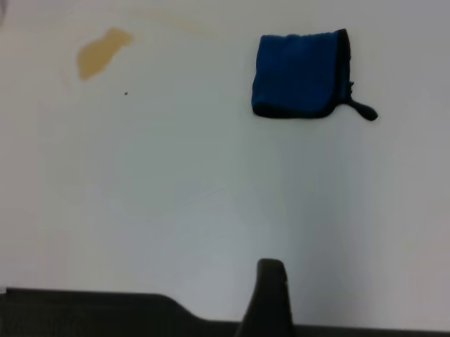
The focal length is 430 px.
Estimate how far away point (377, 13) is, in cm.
57.0
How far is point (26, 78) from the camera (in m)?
0.579
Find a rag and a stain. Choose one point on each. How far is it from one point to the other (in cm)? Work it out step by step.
Rag: pixel (299, 74), depth: about 54.1 cm
Stain: pixel (102, 53), depth: about 58.2 cm
Gap in the image plane: about 26.1 cm
Depth gap = 58.2 - 54.1 = 4.1 cm
Distance = sqrt(gap in the image plane^2 + depth gap^2) = sqrt(26.1^2 + 4.1^2) = 26.4 cm
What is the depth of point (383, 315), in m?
0.468
